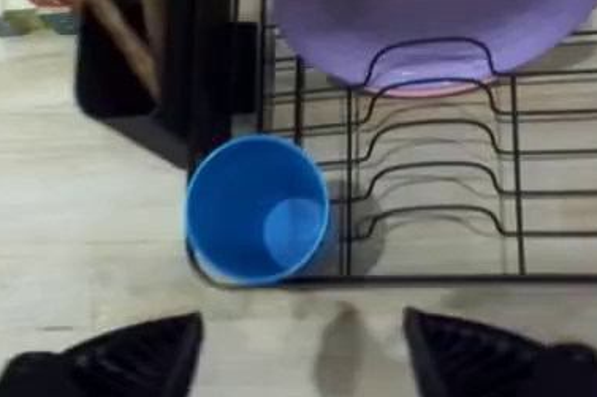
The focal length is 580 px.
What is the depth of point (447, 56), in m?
0.39
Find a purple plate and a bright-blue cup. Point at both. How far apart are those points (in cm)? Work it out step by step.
Purple plate: pixel (339, 29), depth ≈ 36.4 cm
Bright-blue cup: pixel (258, 201), depth ≈ 37.4 cm
Gap in the image plane ≈ 11.9 cm
Depth gap = 37.4 - 36.4 = 1.0 cm
Straight-line distance = √(gap in the image plane² + depth gap²) = √(11.9² + 1.0²) = 11.9 cm
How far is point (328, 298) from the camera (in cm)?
40.3
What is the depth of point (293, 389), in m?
0.40
